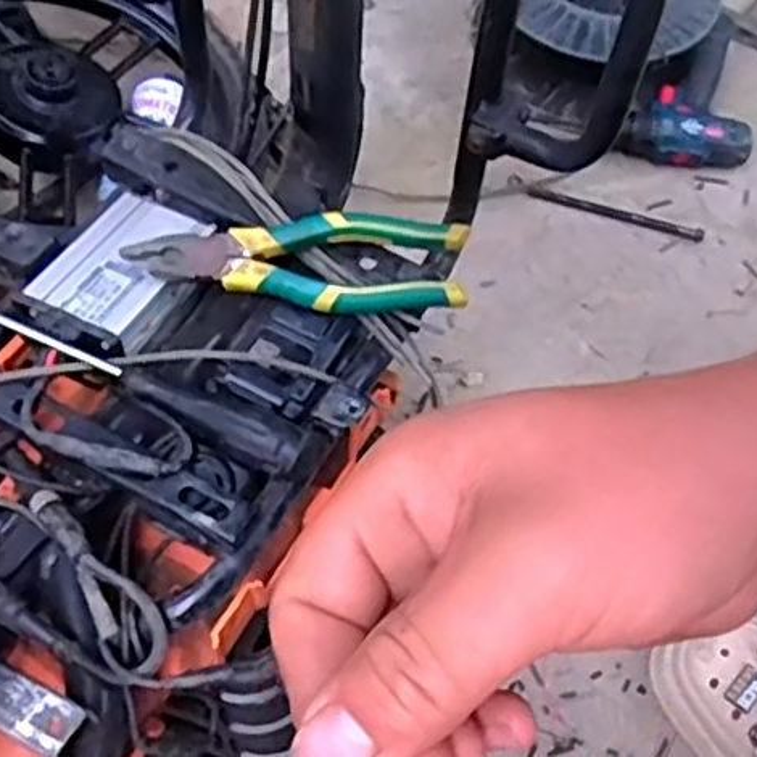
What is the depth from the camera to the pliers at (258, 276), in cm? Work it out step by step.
Opposite edges: (119, 249), (460, 249)
True size across the view ≈ 19.6 cm
Size in pixels = 460 − 119 = 341 px
Focal length ≈ 940 px
Distance = focal length × true size / size in pixels = 940 × 19.6 / 341 = 54.0 cm
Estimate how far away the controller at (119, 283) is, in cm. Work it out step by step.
Opposite edges: (66, 324), (178, 211)
True size across the view ≈ 9.6 cm
Size in pixels = √((178 − 66)² + (324 − 211)²) = 159 px
Distance = focal length × true size / size in pixels = 940 × 9.6 / 159 = 56.8 cm
